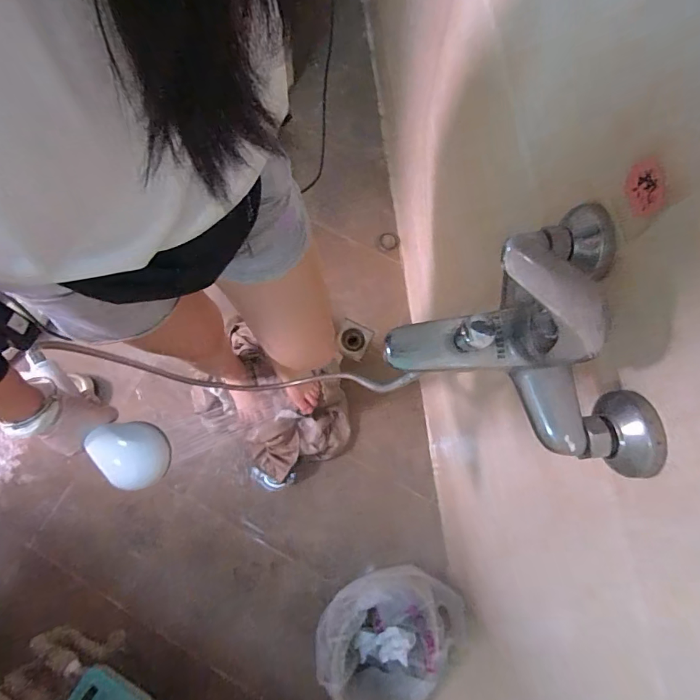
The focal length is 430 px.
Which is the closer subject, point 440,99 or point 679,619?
point 679,619

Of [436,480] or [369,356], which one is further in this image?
[369,356]

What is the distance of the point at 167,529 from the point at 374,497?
0.538 m

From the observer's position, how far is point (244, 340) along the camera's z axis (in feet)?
3.791

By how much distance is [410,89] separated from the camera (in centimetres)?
90.1

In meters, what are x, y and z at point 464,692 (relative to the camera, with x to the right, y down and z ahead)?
(0.182, 0.541, 0.692)

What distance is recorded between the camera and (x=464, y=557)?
0.876m

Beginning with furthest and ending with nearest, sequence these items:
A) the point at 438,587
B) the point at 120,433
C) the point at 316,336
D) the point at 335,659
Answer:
the point at 438,587 → the point at 335,659 → the point at 316,336 → the point at 120,433

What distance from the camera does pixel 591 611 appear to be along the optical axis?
390mm

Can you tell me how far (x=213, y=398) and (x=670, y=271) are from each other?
107.8 centimetres

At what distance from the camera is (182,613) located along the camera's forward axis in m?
1.018

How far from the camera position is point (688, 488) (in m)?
0.260

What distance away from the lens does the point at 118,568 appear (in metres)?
1.065

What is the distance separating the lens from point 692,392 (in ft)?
0.816

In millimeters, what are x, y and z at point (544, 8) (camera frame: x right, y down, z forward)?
(163, -287, 354)

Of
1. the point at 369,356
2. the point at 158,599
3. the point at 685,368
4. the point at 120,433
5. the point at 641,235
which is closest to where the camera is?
the point at 685,368

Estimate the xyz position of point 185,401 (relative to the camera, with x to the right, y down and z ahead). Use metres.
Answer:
(-0.468, 0.146, 1.237)

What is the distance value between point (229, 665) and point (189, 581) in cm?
20.7

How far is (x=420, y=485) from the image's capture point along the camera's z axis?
1.118 metres

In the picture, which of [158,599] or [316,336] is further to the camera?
[158,599]

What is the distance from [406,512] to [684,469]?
88.3 cm

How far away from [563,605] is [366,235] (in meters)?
1.117

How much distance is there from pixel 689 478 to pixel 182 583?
3.641 ft
